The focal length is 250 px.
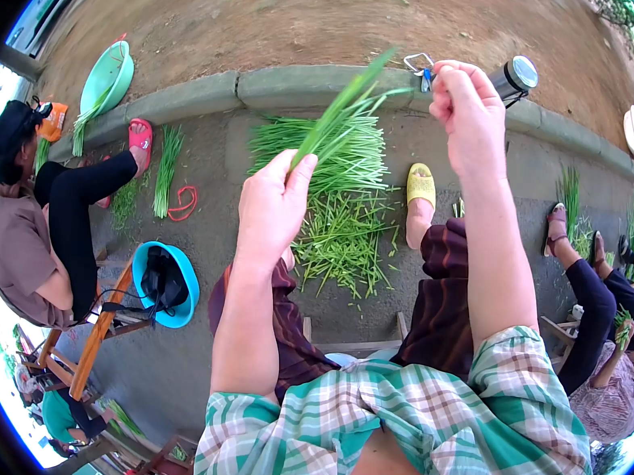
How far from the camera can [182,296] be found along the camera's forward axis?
32.55 inches

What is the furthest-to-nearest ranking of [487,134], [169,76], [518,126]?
[169,76] → [518,126] → [487,134]

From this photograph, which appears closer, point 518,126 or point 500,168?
point 500,168

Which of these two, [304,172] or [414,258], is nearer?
[304,172]

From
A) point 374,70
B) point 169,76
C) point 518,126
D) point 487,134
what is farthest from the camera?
point 169,76

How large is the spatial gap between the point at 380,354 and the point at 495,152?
0.439m

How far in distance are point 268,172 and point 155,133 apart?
89.4cm

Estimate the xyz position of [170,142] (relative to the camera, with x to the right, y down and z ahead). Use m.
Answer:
(-0.574, -0.356, 0.784)

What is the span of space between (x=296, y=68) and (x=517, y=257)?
2.234ft

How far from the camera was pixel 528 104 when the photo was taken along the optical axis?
51.5cm

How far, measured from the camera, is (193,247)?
83.6 cm

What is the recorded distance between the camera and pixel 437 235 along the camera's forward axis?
1.568 feet

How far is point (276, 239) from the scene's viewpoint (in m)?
0.236

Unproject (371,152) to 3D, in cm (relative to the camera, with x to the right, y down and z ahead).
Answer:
(16.1, -25.4, 70.1)

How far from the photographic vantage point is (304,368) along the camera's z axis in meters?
0.361

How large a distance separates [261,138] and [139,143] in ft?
1.651

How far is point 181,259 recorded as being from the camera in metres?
0.767

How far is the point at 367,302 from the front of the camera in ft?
2.631

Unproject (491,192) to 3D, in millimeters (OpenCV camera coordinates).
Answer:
(163, -41, 188)

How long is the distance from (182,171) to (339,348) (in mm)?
826

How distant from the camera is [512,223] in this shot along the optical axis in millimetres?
193

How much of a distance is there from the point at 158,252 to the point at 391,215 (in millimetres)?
820

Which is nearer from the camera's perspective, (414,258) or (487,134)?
(487,134)
